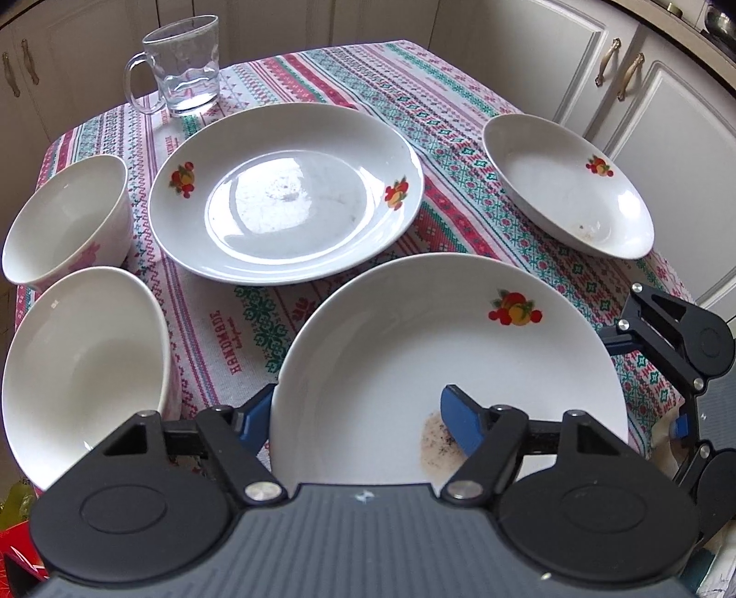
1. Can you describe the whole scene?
White dishes, some decorated with small fruit motifs, sit on a colorful patterned cloth along with a clear glass mug. Black and grey robotic gripper parts reach in from the bottom and right, and pale cabinets with metal handles stand in the background.
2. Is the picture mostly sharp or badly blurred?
Mostly sharp
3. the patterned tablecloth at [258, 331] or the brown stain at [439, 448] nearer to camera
the brown stain
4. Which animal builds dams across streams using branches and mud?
The beaver builds dams from branches and mud.
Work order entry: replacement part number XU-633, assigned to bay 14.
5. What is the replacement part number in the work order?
XU-633
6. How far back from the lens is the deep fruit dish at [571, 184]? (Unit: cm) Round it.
~27 centimeters
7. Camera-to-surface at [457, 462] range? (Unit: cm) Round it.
~15 centimeters
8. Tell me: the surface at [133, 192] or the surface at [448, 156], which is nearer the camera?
the surface at [133, 192]
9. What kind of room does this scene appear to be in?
A kitchen
